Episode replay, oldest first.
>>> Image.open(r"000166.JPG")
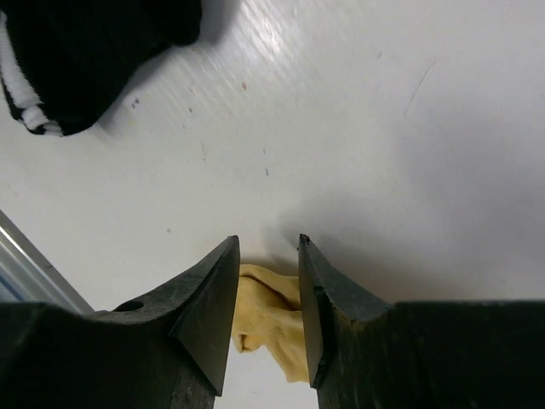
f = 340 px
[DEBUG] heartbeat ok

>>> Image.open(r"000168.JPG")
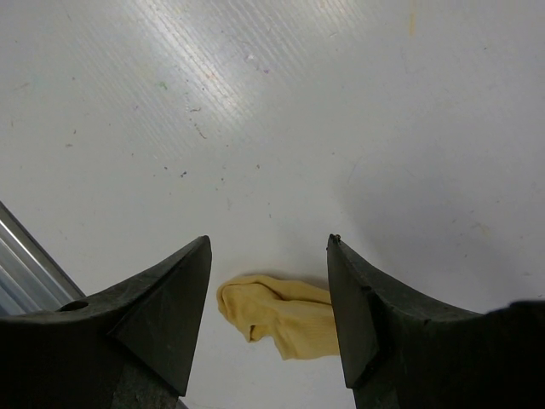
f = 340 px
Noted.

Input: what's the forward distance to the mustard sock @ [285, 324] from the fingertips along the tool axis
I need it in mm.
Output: 18 mm
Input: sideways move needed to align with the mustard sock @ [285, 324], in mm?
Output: right 10 mm
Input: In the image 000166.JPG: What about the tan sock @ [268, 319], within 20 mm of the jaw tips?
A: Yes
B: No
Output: B
